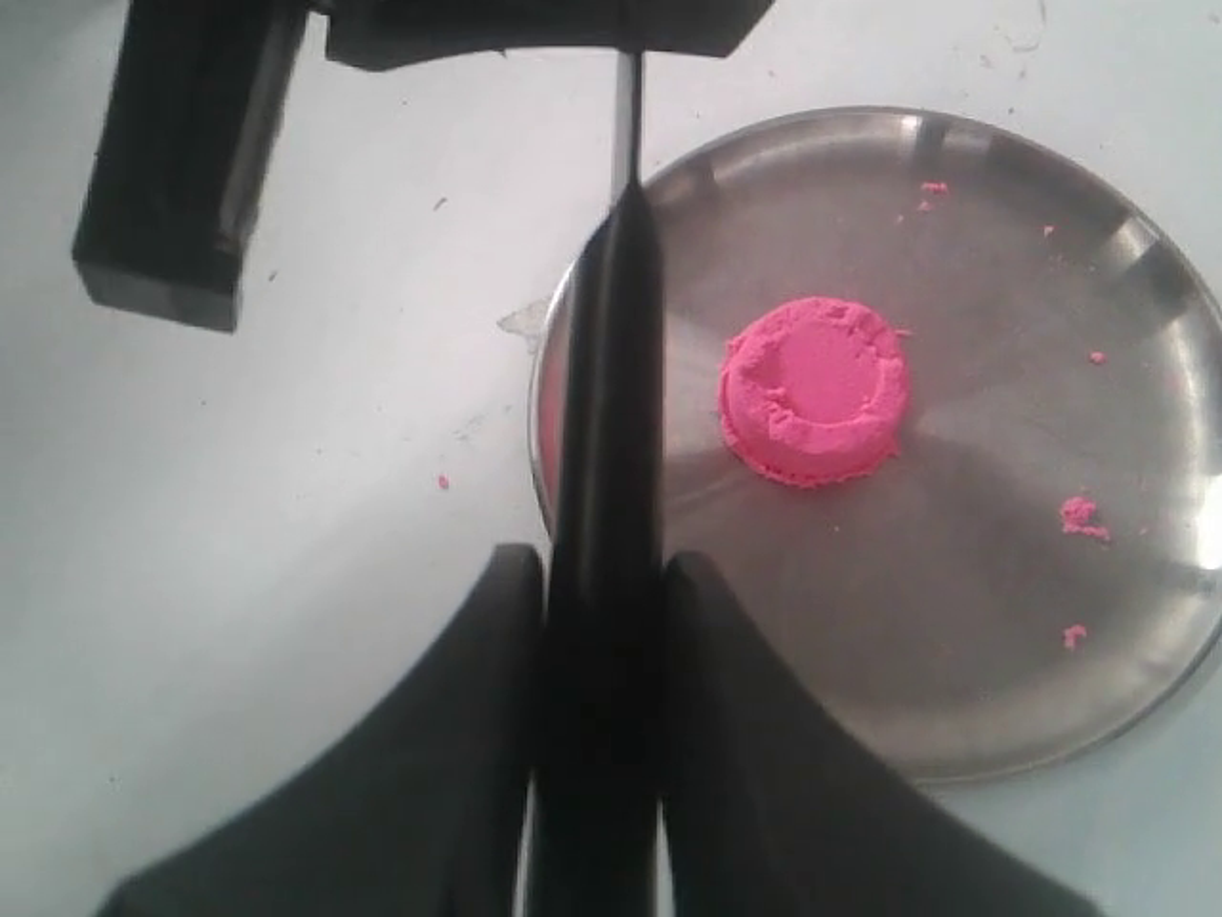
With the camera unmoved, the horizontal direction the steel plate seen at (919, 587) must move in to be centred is left.
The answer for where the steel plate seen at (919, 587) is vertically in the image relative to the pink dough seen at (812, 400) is down.
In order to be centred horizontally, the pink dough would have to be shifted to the left.
